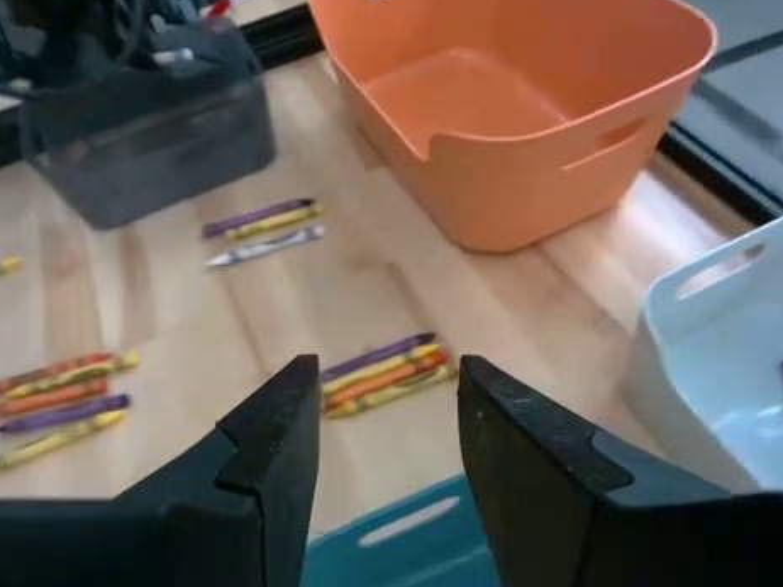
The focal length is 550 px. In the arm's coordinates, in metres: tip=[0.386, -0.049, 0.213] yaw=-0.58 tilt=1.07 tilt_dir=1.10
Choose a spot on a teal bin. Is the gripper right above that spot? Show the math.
Teal bin: at (409, 553)
Spot straight below the gripper: below the picture
Offset right in the picture: about -0.017 m
Offset up in the picture: about 0.016 m
Picture right, in the arm's axes = (cos(yaw), sin(yaw)) = (cos(-0.58), sin(-0.58)) = (0.836, -0.548)
Picture up, in the arm's axes = (-sin(yaw), cos(yaw)) = (0.548, 0.836)
Move = offset right * picture right + offset up * picture up = -0.017 * (0.836, -0.548) + 0.016 * (0.548, 0.836) = (-0.005, 0.023) m
New position = tip + move = (0.386, -0.049) + (-0.005, 0.023) = (0.381, -0.026) m
Distance to move = sqrt((-0.005)^2 + 0.023^2) = 0.024 m
Lined up (within 0.02 m)? 0.024 >= 0.02, so no
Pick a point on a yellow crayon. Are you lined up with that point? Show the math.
Yellow crayon: at (73, 431)
Spot straight below the gripper: below the picture
Offset right in the picture: about -0.228 m
Offset up in the picture: about 0.102 m
Picture right, in the arm's axes = (cos(yaw), sin(yaw)) = (cos(-0.58), sin(-0.58)) = (0.836, -0.548)
Picture up, in the arm's axes = (-sin(yaw), cos(yaw)) = (0.548, 0.836)
Move = offset right * picture right + offset up * picture up = -0.228 * (0.836, -0.548) + 0.102 * (0.548, 0.836) = (-0.135, 0.210) m
New position = tip + move = (0.386, -0.049) + (-0.135, 0.210) = (0.251, 0.161) m
Distance to move = sqrt((-0.135)^2 + 0.210^2) = 0.250 m
Lined up (within 0.02 m)? 0.250 >= 0.02, so no
